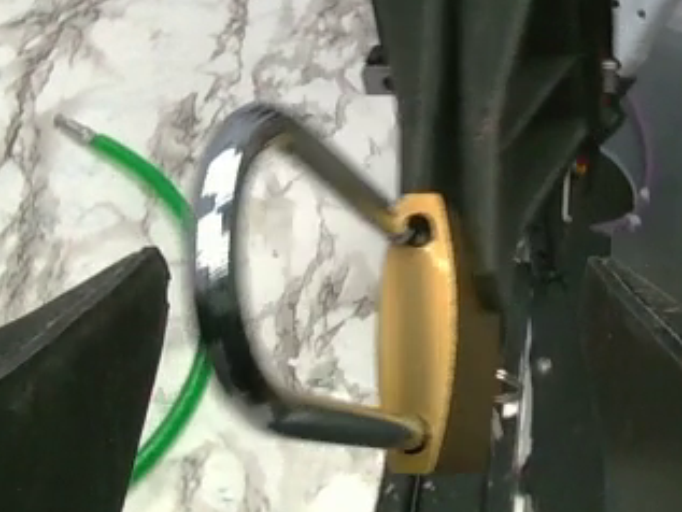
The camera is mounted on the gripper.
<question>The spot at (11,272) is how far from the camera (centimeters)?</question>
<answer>55.2 cm</answer>
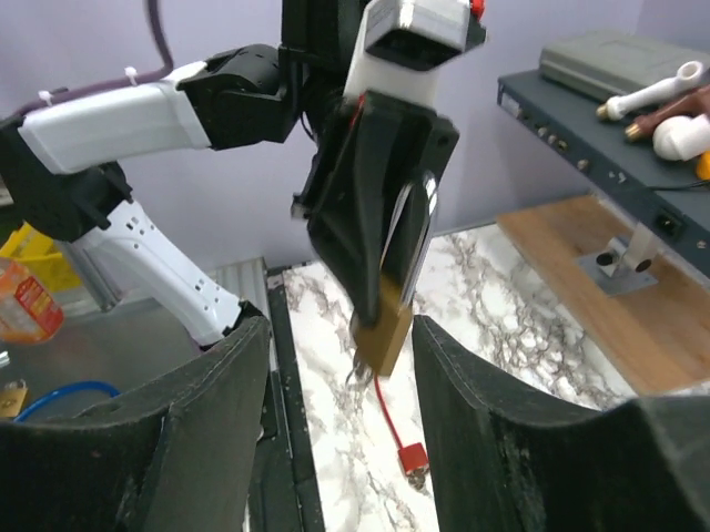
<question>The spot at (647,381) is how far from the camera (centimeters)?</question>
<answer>59.8 cm</answer>
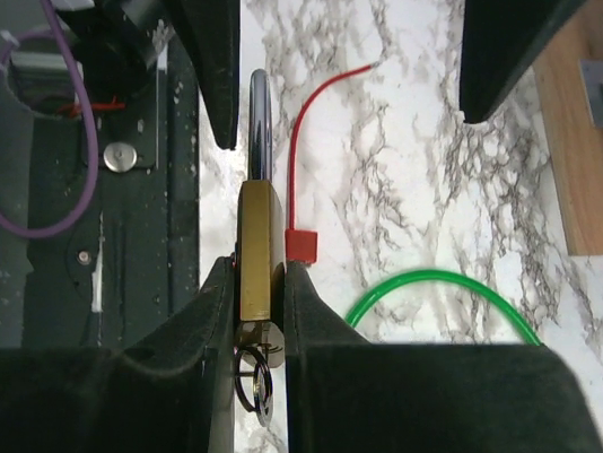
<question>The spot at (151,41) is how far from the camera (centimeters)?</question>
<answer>33.4 cm</answer>
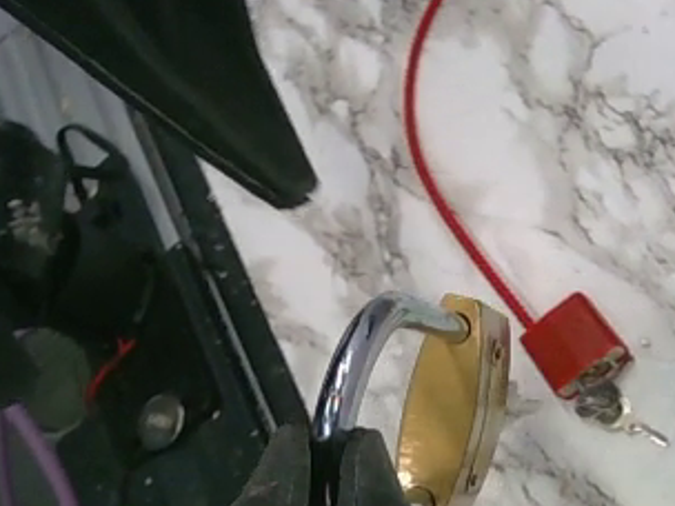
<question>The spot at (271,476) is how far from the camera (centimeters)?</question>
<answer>11.5 cm</answer>
